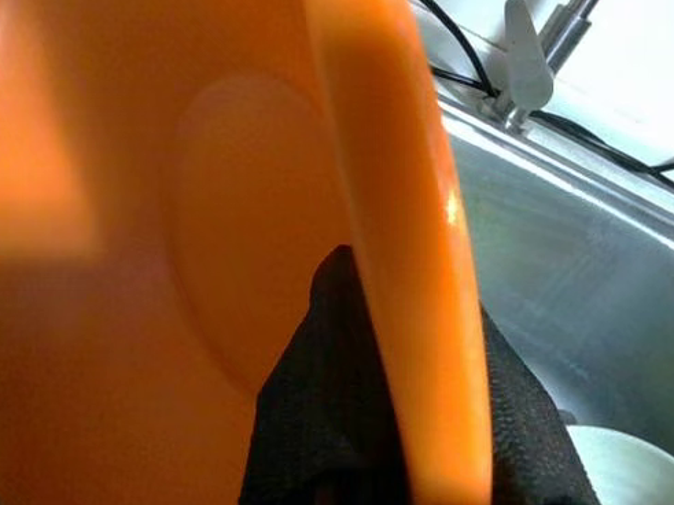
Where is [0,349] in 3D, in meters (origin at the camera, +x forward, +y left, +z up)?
(0.185, 0.112, -0.032)

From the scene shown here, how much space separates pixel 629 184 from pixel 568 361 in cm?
15.3

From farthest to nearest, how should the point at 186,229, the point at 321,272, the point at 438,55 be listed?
1. the point at 438,55
2. the point at 186,229
3. the point at 321,272

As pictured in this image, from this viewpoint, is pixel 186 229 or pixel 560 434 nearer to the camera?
pixel 560 434

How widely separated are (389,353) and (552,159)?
0.38 meters

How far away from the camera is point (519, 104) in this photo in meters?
0.37

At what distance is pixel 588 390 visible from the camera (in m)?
0.44

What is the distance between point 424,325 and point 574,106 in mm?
459

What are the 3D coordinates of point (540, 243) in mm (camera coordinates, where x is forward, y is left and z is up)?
(412, -155, 7)

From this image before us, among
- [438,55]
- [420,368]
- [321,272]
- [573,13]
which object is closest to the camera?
[420,368]

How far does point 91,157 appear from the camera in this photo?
172mm

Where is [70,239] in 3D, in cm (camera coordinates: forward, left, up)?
(18.0, 8.7, 0.4)

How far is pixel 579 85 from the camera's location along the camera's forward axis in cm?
44.9

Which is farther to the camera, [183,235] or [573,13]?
[573,13]

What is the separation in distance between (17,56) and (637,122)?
0.47 meters

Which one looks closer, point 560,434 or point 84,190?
point 560,434

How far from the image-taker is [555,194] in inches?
15.44

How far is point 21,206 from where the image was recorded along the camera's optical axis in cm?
17.9

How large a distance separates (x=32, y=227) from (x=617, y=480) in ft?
1.25

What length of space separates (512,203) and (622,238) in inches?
3.38

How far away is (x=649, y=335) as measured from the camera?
410 millimetres

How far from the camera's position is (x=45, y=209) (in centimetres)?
17.9

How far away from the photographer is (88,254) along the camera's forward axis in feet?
0.59
